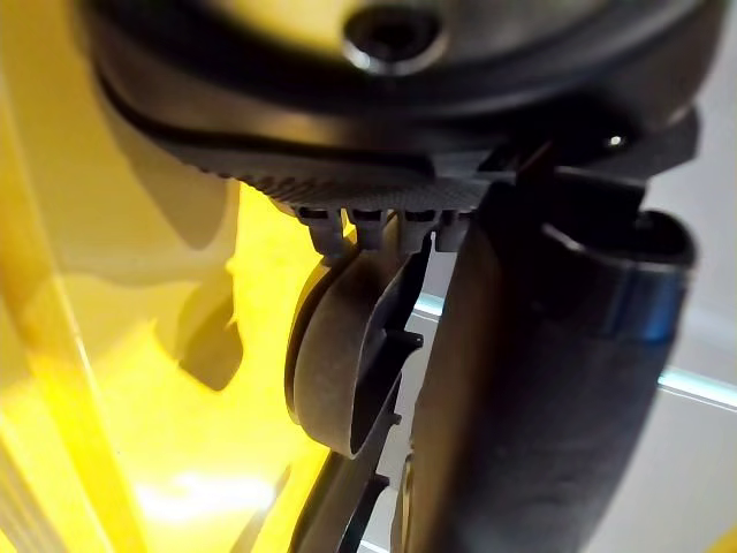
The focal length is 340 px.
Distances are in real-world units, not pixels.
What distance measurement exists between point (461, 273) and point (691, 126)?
0.042 metres

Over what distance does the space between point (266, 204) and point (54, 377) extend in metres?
0.072

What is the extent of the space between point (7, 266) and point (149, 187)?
0.029m

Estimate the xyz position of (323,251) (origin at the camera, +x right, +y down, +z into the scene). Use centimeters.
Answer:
(-2.8, -2.2, 15.9)

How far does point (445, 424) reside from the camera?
56 millimetres

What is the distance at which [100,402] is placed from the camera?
0.266 ft

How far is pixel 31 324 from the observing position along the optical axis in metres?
0.066

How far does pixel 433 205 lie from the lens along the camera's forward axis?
0.075 meters

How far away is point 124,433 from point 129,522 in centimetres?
3.7

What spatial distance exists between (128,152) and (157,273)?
0.029 metres

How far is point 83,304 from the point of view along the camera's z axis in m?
0.070

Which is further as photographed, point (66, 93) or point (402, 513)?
point (402, 513)

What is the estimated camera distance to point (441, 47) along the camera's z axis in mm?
39

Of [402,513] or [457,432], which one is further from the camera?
[402,513]

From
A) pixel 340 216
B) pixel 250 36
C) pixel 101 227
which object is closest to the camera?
pixel 250 36

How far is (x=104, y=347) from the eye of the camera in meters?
0.078

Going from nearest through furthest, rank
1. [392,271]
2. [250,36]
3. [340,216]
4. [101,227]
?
1. [250,36]
2. [101,227]
3. [340,216]
4. [392,271]

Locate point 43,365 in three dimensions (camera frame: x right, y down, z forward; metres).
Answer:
(-0.072, 0.014, 0.071)

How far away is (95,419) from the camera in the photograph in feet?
0.270

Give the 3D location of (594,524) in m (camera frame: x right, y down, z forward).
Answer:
(0.032, 0.034, 0.052)

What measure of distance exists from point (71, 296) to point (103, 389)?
26mm

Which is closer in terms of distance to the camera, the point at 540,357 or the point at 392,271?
the point at 540,357

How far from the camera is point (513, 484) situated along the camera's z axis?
0.161 feet
